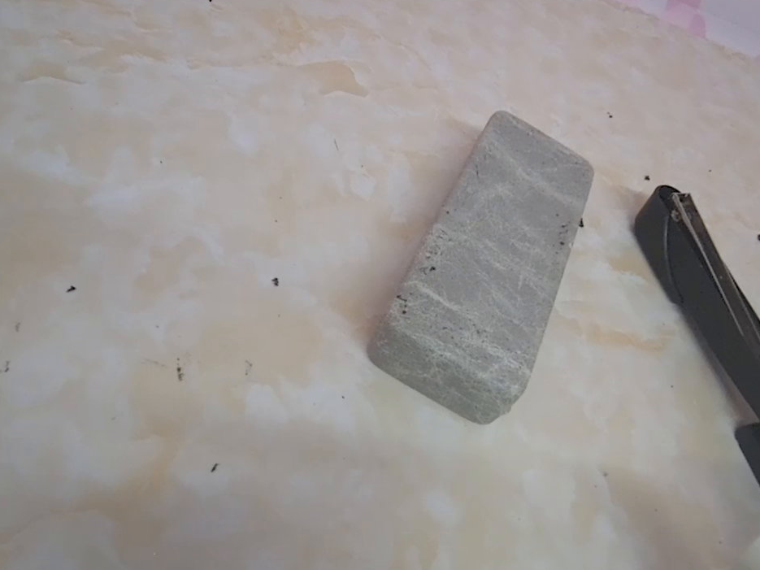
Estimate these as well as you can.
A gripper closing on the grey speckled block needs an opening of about 6 cm.
